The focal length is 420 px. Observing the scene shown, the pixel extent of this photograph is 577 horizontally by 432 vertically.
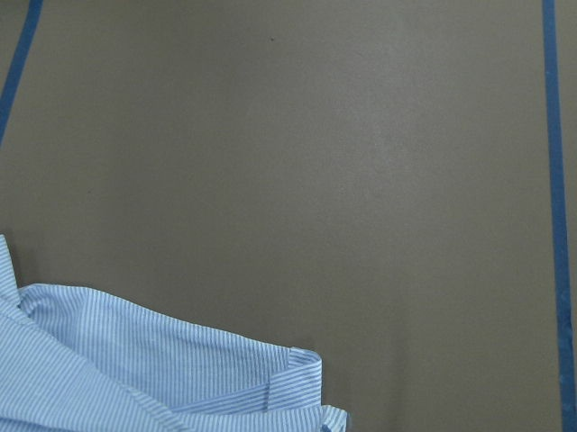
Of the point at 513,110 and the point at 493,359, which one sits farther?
the point at 513,110

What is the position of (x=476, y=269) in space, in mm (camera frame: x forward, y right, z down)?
(279, 125, 37)

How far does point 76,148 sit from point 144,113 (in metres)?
0.053

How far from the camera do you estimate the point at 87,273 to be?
0.270 meters

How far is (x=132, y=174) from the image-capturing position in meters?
0.288

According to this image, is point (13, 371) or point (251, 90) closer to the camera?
point (13, 371)

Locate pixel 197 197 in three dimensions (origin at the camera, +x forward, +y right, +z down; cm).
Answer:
(28.4, -6.3, -1.2)

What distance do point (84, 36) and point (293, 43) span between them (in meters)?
0.158

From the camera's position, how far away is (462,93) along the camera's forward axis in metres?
0.313

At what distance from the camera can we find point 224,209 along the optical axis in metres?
0.282

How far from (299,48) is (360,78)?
5.2 centimetres

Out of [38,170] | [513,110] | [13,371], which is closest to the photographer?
[13,371]

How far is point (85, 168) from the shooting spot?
0.288 meters

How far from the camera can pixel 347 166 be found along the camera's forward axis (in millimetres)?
294

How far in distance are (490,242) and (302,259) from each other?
0.424 feet

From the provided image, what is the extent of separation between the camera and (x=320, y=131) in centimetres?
30.0

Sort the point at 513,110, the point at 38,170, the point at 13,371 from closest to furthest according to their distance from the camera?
the point at 13,371 → the point at 38,170 → the point at 513,110

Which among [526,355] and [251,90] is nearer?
[526,355]

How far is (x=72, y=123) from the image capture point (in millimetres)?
296

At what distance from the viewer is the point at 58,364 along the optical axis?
9.95 inches

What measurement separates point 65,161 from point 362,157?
8.17 inches

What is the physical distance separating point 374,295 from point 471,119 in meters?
0.151

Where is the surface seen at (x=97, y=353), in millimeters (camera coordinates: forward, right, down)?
(256, -118, 85)
